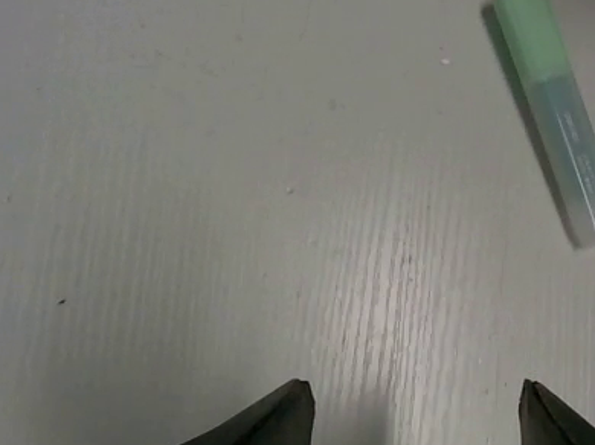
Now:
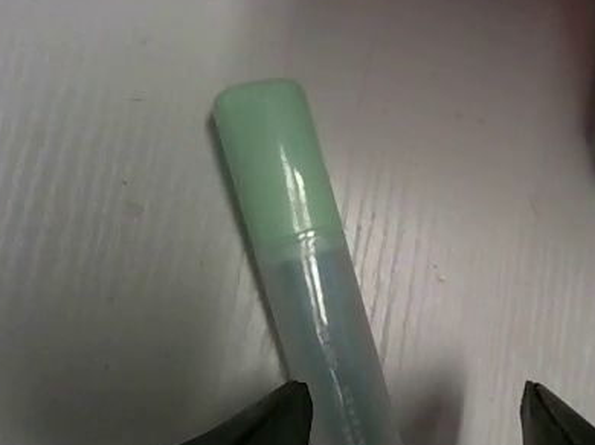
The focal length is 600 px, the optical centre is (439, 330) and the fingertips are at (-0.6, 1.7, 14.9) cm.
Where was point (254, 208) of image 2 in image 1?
[522, 50]
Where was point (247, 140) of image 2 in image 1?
[515, 11]
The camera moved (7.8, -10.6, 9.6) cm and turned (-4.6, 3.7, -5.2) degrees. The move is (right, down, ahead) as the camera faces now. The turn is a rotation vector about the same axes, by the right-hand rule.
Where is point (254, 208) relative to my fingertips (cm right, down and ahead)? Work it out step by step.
In image 1: (522, 50)
Lens distortion: small
Without the rotation = (522, 50) rotated by (4.6, -3.7, 5.2) degrees = (513, -1)
Disparity in x = 513 - 254 = 259 px
Pixels from centre = 513 - 439 = 74 px
Depth = (focal length · move right - pixels from centre · move ahead) / disparity = (600 · 7.8 - 74 · 9.6) / 259 = (4680 - 710.4) / 259 = 3969.6 / 259 = 15.3 cm
Right of the camera = (x - centre x) · depth / focal length = (254 - 439) · 15.3 / 600 = -4.7 cm
Down from the camera = (y - centre y) · depth / focal length = (208 - 330) · 15.3 / 600 = -3.1 cm
Offset = (right, down, depth) - fingertips = (-4.7, -3.1, 15.3) - (-0.6, 1.7, 14.9) = (-4.1, -4.8, 0.4) cm
Between the fingers? no
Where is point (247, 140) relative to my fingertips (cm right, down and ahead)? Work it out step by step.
In image 1: (515, 11)
Lens distortion: small
Without the rotation = (515, 11) rotated by (4.6, -3.7, 5.2) degrees = (510, -44)
Disparity in x = 510 - 247 = 263 px
Pixels from centre = 510 - 439 = 71 px
Depth = (focal length · move right - pixels from centre · move ahead) / disparity = (600 · 7.8 - 71 · 9.6) / 263 = (4680 - 681.6) / 263 = 3998.4 / 263 = 15.2 cm
Right of the camera = (x - centre x) · depth / focal length = (247 - 439) · 15.2 / 600 = -4.9 cm
Down from the camera = (y - centre y) · depth / focal length = (140 - 330) · 15.2 / 600 = -4.8 cm
Offset = (right, down, depth) - fingertips = (-4.9, -4.8, 15.2) - (-0.6, 1.7, 14.9) = (-4.3, -6.5, 0.3) cm
Between the fingers? no
